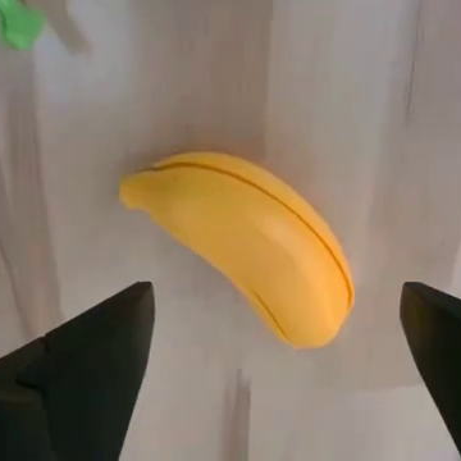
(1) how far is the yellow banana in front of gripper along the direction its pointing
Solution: Approx. 28 millimeters
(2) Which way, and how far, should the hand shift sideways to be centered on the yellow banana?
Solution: 13 millimeters to the left
